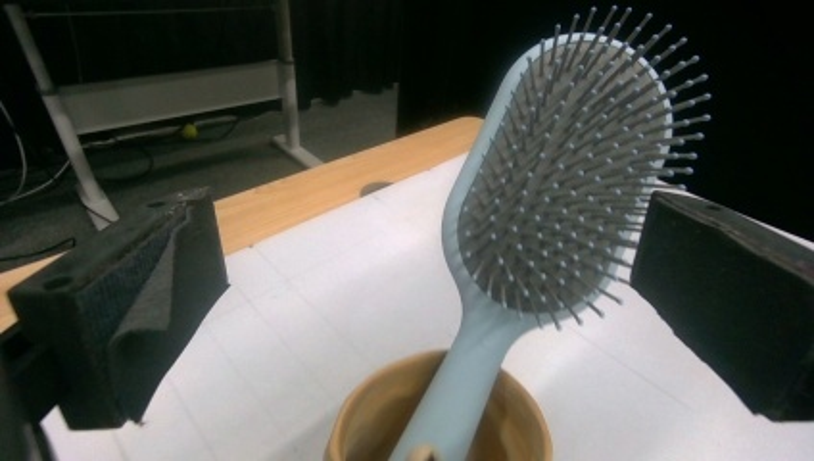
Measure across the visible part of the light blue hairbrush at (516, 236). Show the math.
True size ≈ 6.3 cm
Edges: (448, 204), (611, 281)
Size in the image = √((611 - 448)² + (281 - 204)²) = 180 px
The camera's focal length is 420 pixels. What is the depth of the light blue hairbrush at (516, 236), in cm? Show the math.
Depth = focal length · true size / size in the image = 420 · 6.3 / 180 = 14.7 cm
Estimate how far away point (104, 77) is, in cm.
135.2
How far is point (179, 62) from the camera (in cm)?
148.1
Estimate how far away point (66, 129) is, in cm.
123.5
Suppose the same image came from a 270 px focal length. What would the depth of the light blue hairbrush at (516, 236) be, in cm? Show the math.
Depth = focal length · true size / size in the image = 270 · 6.3 / 180 = 9.4 cm
